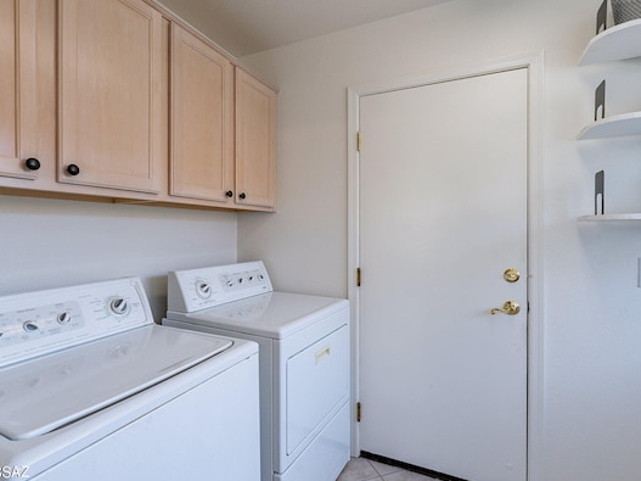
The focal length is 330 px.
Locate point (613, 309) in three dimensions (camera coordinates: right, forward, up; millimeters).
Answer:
(1282, 1491, -303)

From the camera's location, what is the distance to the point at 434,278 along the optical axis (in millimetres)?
1794

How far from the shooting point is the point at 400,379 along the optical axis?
188 centimetres

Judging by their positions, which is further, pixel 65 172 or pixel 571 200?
pixel 571 200

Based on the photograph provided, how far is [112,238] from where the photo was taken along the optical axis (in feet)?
5.00

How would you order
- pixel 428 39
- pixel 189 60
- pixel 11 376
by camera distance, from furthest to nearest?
pixel 428 39
pixel 189 60
pixel 11 376

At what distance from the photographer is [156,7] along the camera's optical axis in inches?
51.9

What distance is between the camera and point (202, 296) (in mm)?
1605

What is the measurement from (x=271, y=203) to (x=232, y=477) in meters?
1.46

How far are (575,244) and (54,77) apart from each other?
2127 mm

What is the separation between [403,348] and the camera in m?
1.87

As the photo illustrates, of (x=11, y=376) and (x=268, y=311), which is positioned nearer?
(x=11, y=376)

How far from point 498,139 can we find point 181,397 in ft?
5.67

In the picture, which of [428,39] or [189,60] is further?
[428,39]

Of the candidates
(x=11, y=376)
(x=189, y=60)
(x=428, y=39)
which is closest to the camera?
(x=11, y=376)

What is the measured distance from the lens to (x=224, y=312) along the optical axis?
155 centimetres

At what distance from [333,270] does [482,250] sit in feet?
2.69

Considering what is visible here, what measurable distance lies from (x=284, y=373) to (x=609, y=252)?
150cm

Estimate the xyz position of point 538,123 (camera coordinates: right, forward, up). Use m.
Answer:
(1.02, 1.57, 0.55)

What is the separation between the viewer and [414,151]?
1.82 meters

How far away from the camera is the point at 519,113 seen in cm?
161

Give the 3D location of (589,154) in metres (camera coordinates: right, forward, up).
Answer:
(1.20, 1.50, 0.39)

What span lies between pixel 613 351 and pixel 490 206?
2.65 ft
